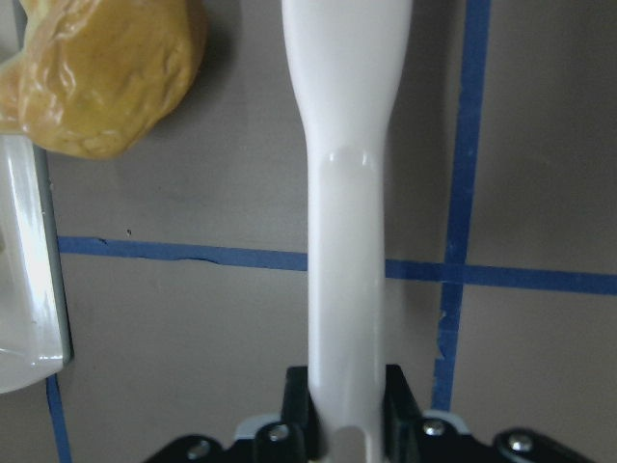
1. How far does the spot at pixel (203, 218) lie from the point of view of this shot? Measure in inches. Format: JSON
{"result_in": 8.9}
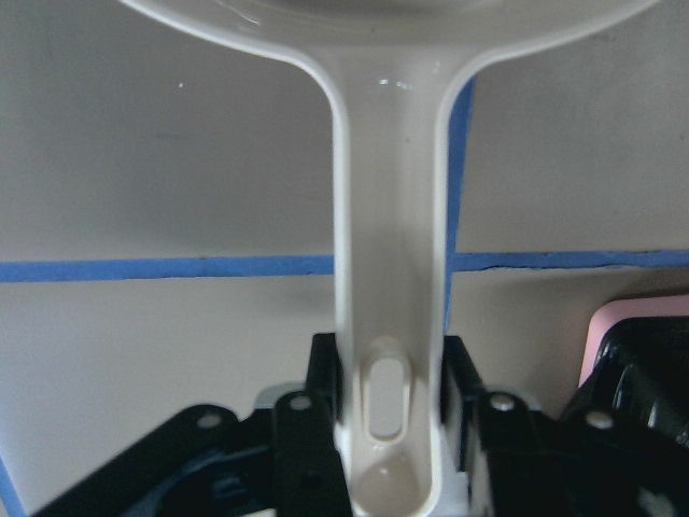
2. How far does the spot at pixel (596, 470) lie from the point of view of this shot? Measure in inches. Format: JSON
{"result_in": 3.9}
